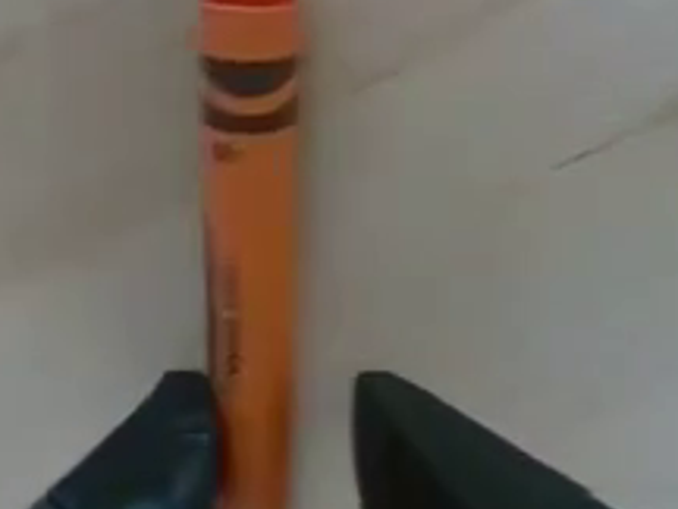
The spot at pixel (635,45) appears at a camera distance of 9.8cm.
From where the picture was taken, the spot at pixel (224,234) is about 9.4cm away.
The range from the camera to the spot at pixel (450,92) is 9.7cm.
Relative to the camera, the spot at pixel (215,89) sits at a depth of 8.9cm.
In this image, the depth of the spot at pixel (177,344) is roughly 10.6cm.
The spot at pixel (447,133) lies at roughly 9.9cm from the camera.
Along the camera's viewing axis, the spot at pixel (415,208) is 10.2cm out.
